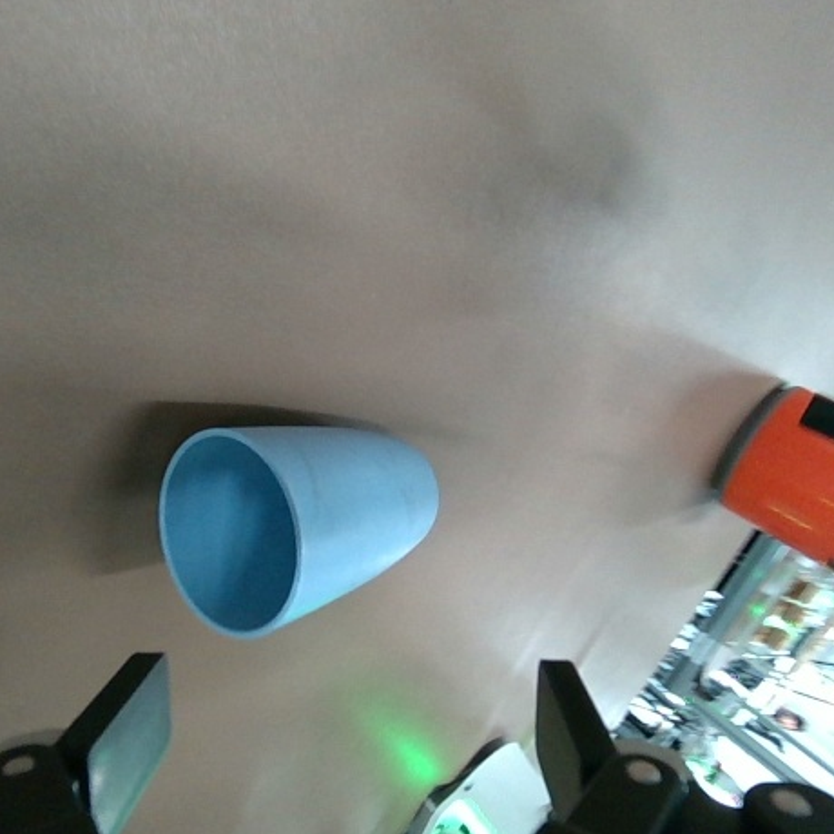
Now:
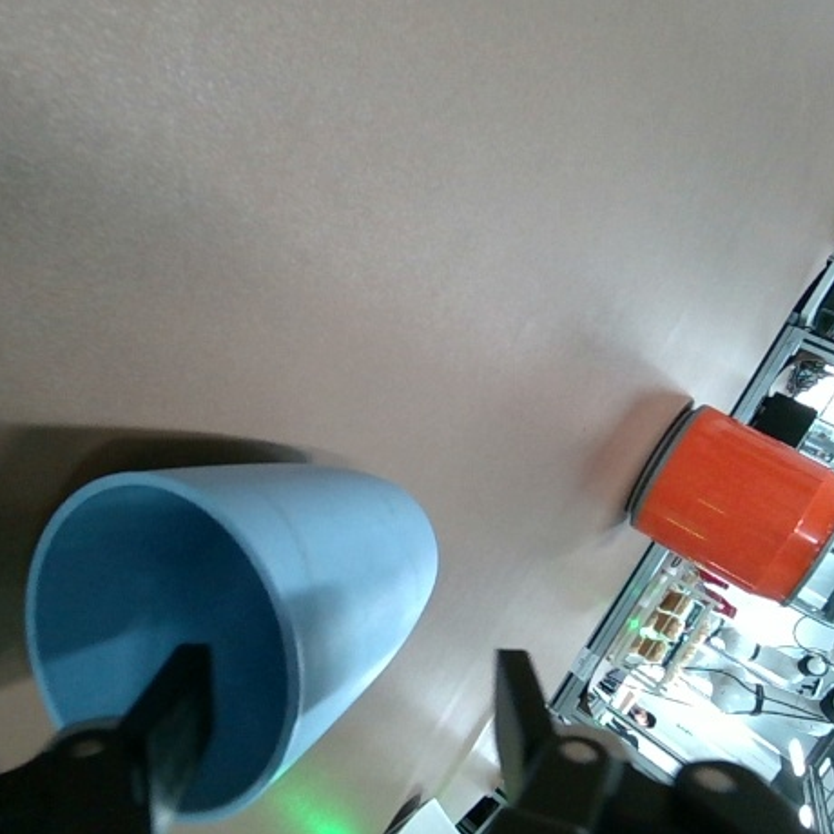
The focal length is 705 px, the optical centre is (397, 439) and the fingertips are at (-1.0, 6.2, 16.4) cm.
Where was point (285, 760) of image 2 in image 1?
[291, 610]
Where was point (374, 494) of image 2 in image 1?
[383, 448]
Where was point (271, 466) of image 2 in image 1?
[308, 428]
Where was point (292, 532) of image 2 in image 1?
[310, 471]
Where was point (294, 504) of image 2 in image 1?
[316, 455]
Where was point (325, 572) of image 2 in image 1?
[329, 503]
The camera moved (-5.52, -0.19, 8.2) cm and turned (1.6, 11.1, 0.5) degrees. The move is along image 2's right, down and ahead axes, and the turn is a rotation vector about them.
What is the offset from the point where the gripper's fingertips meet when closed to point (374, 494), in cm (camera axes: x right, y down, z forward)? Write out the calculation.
Match in image 1: (383, 448)
Lens distortion: small
Without the rotation = (383, 448) rotated by (-1.6, -11.1, -0.5) degrees = (244, 469)
Parallax in x = 244 - 374 = -130 px
Pixels from centre = 244 - 397 = -153 px
Depth = (focal length * move right - pixels from centre * move ahead) / parallax = (705 * (-5.52) - (-153) * 8.2) / (-130) = (-3891.6 - (-1254.6)) / (-130) = -2637 / (-130) = 20.3 cm
Right of the camera = (x - centre x) * depth / focal length = (374 - 397) * 20.3 / 705 = -0.7 cm
Down from the camera = (y - centre y) * depth / focal length = (494 - 439) * 20.3 / 705 = 1.6 cm
Offset = (right, down, depth) - fingertips = (-0.7, 1.6, 20.3) - (-1.0, 6.2, 16.4) = (0.3, -4.6, 3.9) cm
Between the fingers? no
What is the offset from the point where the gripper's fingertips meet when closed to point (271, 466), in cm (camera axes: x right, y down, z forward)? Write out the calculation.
Match in image 1: (308, 428)
Lens distortion: small
Without the rotation = (308, 428) rotated by (-1.6, -11.1, -0.5) degrees = (164, 449)
Parallax in x = 164 - 271 = -107 px
Pixels from centre = 164 - 397 = -233 px
Depth = (focal length * move right - pixels from centre * move ahead) / parallax = (705 * (-5.52) - (-233) * 8.2) / (-107) = (-3891.6 - (-1910.6)) / (-107) = -1981 / (-107) = 18.5 cm
Right of the camera = (x - centre x) * depth / focal length = (271 - 397) * 18.5 / 705 = -3.3 cm
Down from the camera = (y - centre y) * depth / focal length = (466 - 439) * 18.5 / 705 = 0.7 cm
Offset = (right, down, depth) - fingertips = (-3.3, 0.7, 18.5) - (-1.0, 6.2, 16.4) = (-2.3, -5.5, 2.1) cm
Between the fingers? no
